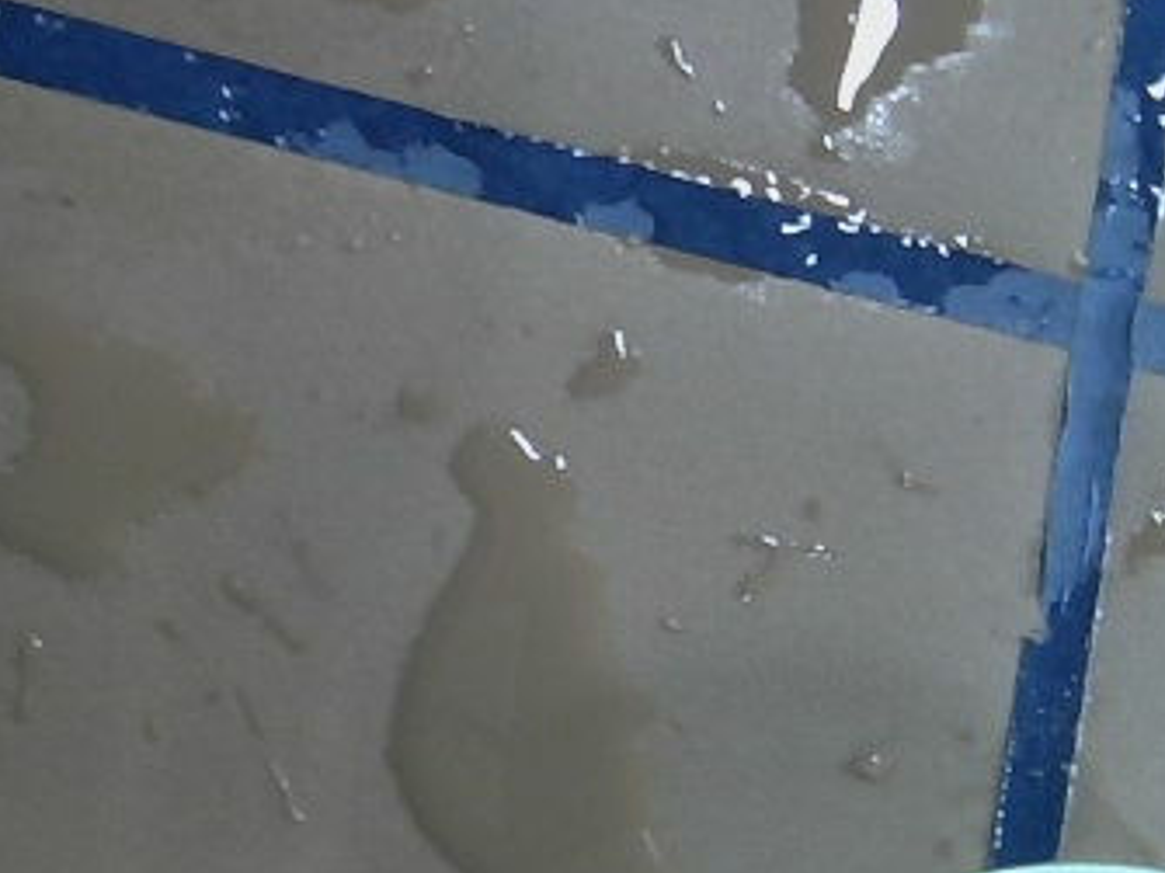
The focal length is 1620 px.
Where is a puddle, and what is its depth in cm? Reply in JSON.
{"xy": [516, 739], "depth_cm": 21.1}
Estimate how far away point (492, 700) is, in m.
0.211
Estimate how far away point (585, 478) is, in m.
0.215
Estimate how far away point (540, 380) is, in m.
0.215
